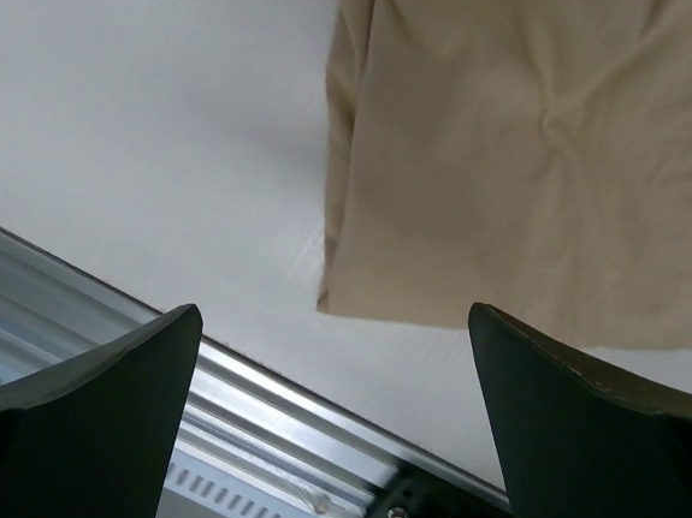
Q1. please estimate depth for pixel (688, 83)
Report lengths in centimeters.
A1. Close to 23.1 cm.

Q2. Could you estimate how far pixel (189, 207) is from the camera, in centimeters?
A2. The depth is 26.3 cm.

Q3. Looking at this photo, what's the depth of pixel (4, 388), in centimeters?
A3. Looks like 8.4 cm.

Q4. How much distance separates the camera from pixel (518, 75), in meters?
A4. Depth: 0.232 m.

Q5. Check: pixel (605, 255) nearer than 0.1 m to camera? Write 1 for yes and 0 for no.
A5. 0

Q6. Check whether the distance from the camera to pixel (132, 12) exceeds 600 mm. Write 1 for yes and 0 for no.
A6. 0

